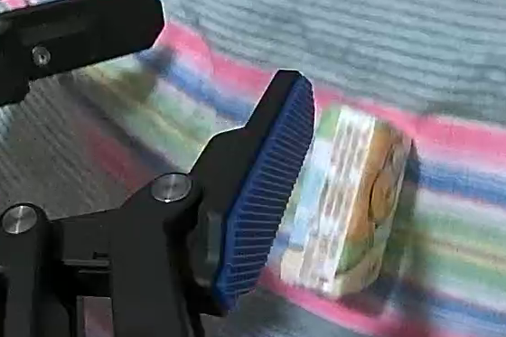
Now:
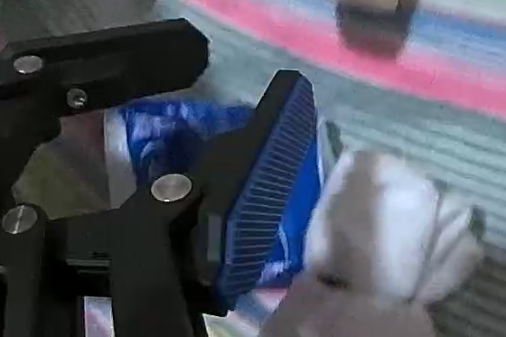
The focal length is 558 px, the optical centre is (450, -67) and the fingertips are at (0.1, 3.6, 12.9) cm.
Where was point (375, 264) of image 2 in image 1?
out of view
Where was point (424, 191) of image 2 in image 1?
out of view
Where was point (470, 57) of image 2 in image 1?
[436, 322]
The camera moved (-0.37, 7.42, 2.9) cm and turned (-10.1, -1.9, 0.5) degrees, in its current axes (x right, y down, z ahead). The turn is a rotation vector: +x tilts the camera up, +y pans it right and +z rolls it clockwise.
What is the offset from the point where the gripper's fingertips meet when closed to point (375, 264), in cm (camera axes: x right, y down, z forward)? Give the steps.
Same point in image 1: out of view, so can't triangulate
Depth by eye ≈ 12.4 cm
Right of the camera ≈ -1.9 cm
Down from the camera ≈ 8.5 cm
From the fingertips = (right, down, depth) − fingertips = (-1.9, 8.5, 12.4) − (0.1, 3.6, 12.9) = (-2.0, 4.9, -0.5) cm
Between the fingers? no
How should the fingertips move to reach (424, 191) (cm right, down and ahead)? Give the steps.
Same point in image 1: out of view, so can't triangulate
Depth by eye ≈ 13.5 cm
Right of the camera ≈ -0.7 cm
Down from the camera ≈ 6.8 cm
From the fingertips = (right, down, depth) − fingertips = (-0.7, 6.8, 13.5) − (0.1, 3.6, 12.9) = (-0.8, 3.2, 0.6) cm
Between the fingers? no
